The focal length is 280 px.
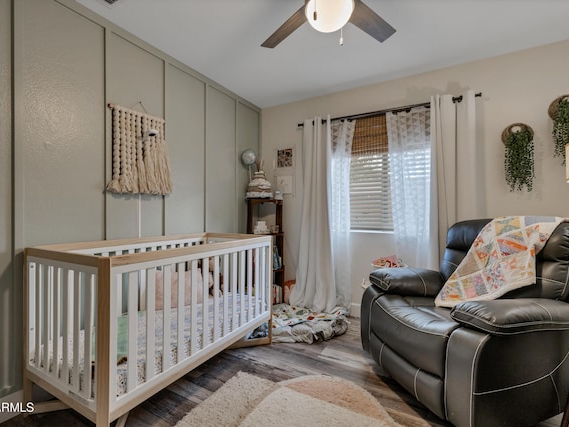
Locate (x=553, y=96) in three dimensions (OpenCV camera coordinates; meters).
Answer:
(2.03, -0.88, 2.12)

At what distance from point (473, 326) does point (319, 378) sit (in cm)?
94

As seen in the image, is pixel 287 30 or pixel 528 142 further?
pixel 528 142

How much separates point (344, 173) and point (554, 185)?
5.31 feet

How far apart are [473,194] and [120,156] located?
106 inches

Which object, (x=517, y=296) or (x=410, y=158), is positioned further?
(x=410, y=158)

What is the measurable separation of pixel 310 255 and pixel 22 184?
2.31m

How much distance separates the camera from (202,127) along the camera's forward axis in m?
2.61

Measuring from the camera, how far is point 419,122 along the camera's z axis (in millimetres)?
2507

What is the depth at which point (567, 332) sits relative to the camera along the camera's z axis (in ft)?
4.26

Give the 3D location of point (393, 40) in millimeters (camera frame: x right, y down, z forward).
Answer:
(808, -1283, 2068)

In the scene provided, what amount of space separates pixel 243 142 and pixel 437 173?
200cm

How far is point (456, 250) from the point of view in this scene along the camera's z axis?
2.10 meters

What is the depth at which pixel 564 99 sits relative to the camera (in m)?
2.04

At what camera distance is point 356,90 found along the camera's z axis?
2.88m

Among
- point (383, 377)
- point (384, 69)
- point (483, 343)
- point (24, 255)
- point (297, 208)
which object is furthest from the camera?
point (297, 208)

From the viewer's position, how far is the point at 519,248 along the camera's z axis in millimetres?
1658

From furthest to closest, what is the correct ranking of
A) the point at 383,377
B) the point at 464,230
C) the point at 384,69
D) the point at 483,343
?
1. the point at 384,69
2. the point at 464,230
3. the point at 383,377
4. the point at 483,343

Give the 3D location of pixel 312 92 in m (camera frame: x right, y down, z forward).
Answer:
(0.30, -1.30, 2.99)

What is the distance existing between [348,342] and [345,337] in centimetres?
10

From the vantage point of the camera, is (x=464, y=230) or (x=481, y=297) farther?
(x=464, y=230)

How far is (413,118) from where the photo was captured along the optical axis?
254 cm

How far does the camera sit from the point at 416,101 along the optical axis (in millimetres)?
2581
